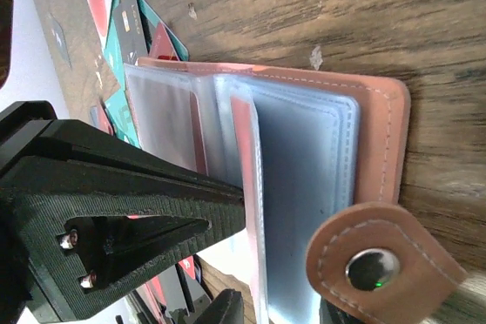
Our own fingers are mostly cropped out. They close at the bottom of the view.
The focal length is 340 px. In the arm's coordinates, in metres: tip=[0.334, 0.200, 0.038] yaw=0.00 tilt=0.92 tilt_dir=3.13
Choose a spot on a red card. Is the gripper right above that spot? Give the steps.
Red card: pixel (162, 49)
Where the gripper would land: (346, 272)
Error right in the image ≈ -0.125 m
Error up in the image ≈ 0.063 m
Image right, in the arm's axes = (cos(yaw), sin(yaw)) = (cos(0.00), sin(0.00)) = (1.000, 0.000)
Image up, in the arm's axes = (-sin(yaw), cos(yaw)) = (0.000, 1.000)
Move = error right * image right + error up * image up = -0.125 * (1.000, 0.000) + 0.063 * (0.000, 1.000) = (-0.125, 0.063) m
Goal = tip + move = (0.334, 0.200) + (-0.125, 0.063) = (0.209, 0.263) m
Distance to move = sqrt((-0.125)^2 + 0.063^2) = 0.140 m
Lined up (within 0.02 m)? 0.140 >= 0.02, so no
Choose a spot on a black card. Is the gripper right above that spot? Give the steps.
Black card: pixel (125, 14)
Where the gripper would land: (346, 272)
Error right in the image ≈ -0.179 m
Error up in the image ≈ 0.081 m
Image right, in the arm's axes = (cos(yaw), sin(yaw)) = (cos(0.00), sin(0.00)) = (1.000, 0.000)
Image up, in the arm's axes = (-sin(yaw), cos(yaw)) = (0.000, 1.000)
Move = error right * image right + error up * image up = -0.179 * (1.000, 0.000) + 0.081 * (0.000, 1.000) = (-0.179, 0.081) m
Goal = tip + move = (0.334, 0.200) + (-0.179, 0.081) = (0.155, 0.281) m
Distance to move = sqrt((-0.179)^2 + 0.081^2) = 0.196 m
Lined up (within 0.02 m)? 0.196 >= 0.02, so no
